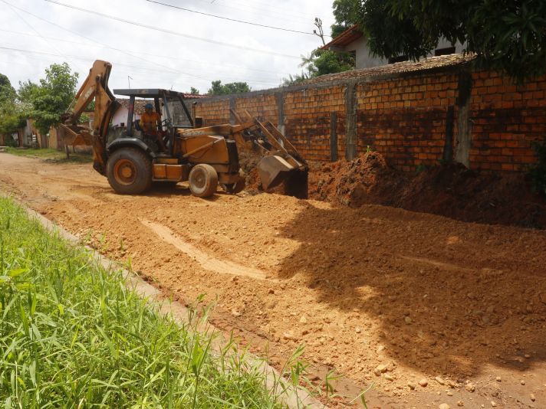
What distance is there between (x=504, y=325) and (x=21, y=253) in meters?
4.02

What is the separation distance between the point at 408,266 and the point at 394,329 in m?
1.18

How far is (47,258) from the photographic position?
4130mm

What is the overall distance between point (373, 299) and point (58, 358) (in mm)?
2595

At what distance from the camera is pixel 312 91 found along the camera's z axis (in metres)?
10.2

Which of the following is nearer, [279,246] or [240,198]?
[279,246]

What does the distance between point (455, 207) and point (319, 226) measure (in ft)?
7.29

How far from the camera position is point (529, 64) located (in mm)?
5296

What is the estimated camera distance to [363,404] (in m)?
2.53

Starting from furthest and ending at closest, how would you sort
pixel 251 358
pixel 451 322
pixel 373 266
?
pixel 373 266 > pixel 451 322 > pixel 251 358

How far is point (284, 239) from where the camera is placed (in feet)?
19.4

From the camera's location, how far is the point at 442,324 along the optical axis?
11.7 ft

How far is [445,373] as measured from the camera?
9.84 feet

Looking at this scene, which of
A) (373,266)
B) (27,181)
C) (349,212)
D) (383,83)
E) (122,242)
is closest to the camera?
(373,266)

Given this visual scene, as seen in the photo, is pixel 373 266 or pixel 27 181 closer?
pixel 373 266

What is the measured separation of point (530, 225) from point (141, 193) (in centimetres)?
733

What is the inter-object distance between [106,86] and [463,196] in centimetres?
784

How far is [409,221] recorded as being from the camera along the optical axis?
6.11m

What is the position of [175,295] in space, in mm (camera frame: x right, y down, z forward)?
(-957, 890, 4408)

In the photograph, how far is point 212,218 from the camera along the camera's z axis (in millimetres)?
7072

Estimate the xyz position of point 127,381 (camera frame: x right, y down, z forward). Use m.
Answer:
(-0.74, 0.90, 2.28)

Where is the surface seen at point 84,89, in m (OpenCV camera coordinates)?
(-4.31, -2.62, 10.33)

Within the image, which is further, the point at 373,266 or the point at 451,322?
the point at 373,266
